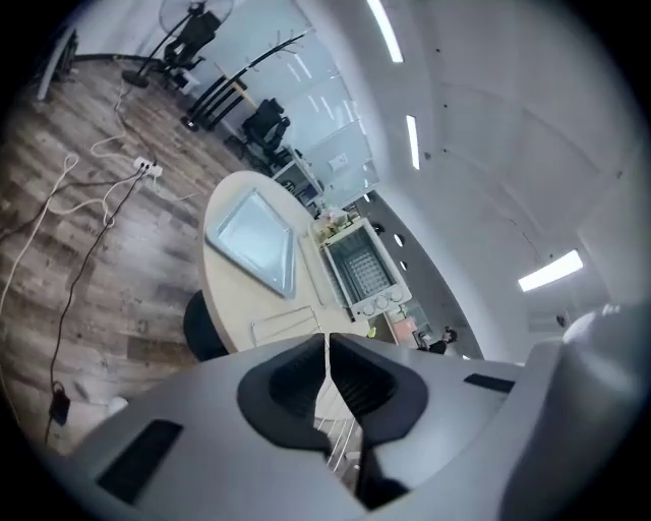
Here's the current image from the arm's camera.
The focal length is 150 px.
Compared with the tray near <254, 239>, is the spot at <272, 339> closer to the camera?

Yes.

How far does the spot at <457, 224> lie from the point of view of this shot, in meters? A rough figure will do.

2.95 m.

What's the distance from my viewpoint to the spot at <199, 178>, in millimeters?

1156 mm.

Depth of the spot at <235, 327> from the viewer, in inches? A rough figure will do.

7 in.

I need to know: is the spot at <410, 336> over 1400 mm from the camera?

Yes.

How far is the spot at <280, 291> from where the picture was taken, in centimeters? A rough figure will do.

30 cm.

